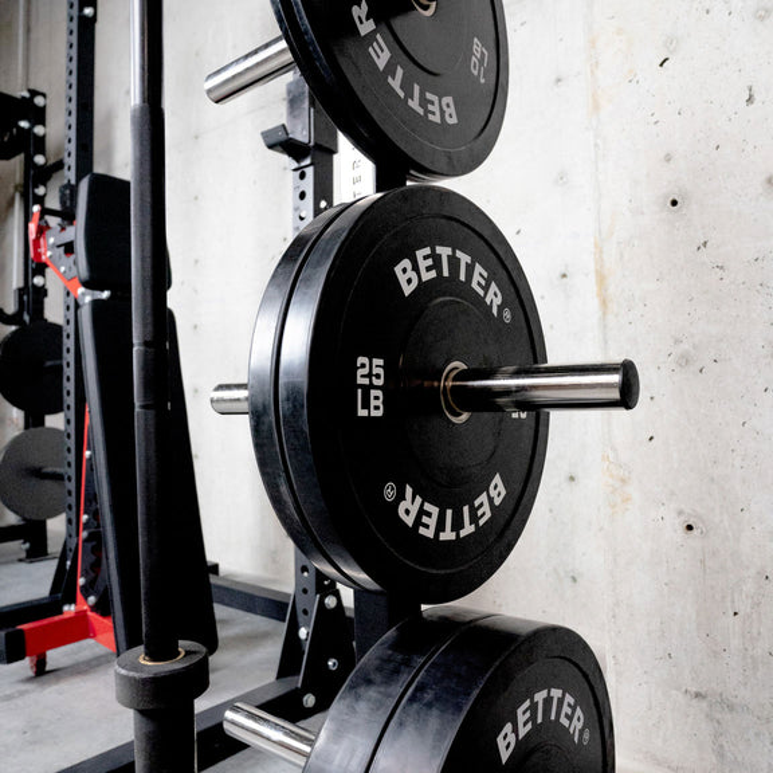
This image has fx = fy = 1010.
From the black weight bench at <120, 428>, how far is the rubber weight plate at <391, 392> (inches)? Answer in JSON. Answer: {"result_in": 44.3}
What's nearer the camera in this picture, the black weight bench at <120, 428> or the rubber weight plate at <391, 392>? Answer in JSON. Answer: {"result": "rubber weight plate"}
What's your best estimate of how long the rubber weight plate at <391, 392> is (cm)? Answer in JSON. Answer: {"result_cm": 46.4}
